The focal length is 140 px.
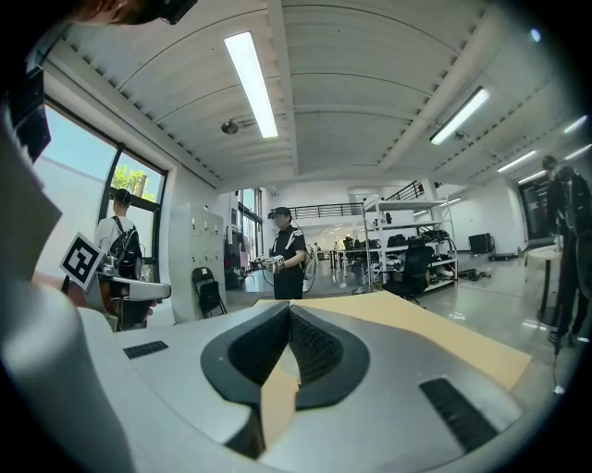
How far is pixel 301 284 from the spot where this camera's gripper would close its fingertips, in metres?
1.383

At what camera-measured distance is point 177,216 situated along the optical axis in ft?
5.435

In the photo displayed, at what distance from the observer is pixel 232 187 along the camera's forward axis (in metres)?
2.877

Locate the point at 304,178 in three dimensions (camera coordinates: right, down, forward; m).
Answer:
(0.226, -1.174, 2.755)

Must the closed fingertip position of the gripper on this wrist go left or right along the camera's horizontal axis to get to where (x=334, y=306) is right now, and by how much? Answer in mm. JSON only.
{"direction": "right", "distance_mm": 269}

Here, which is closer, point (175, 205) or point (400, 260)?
point (175, 205)

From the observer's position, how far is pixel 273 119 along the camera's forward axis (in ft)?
3.990

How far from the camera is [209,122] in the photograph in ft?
4.510

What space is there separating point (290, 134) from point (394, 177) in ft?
8.345

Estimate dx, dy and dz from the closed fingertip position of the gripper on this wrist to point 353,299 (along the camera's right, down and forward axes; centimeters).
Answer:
(43.0, 40.2, 78.1)

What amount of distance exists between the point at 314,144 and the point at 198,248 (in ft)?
8.019

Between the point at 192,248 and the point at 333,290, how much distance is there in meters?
2.554

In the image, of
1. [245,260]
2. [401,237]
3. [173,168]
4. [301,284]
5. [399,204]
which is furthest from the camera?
[401,237]

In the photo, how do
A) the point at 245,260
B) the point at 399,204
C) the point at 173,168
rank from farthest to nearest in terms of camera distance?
1. the point at 245,260
2. the point at 399,204
3. the point at 173,168

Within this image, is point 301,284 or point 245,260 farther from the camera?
point 245,260

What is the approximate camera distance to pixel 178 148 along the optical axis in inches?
64.12

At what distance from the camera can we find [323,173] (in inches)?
107.30

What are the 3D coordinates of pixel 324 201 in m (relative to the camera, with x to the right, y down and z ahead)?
(1.143, -1.270, 5.106)

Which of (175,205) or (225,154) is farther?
(225,154)

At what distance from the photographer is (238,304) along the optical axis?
2.491 metres

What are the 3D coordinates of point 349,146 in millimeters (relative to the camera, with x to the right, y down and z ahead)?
(972, -1569, 2113)

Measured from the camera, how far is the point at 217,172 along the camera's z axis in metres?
2.594

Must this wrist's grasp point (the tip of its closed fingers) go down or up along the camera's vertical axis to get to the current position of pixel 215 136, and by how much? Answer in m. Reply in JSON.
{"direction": "up", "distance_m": 1.525}

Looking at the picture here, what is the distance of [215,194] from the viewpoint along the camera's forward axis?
291.2 centimetres

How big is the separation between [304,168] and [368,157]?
1.333 meters

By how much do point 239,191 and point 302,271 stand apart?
3.668m

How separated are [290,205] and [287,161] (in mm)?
2682
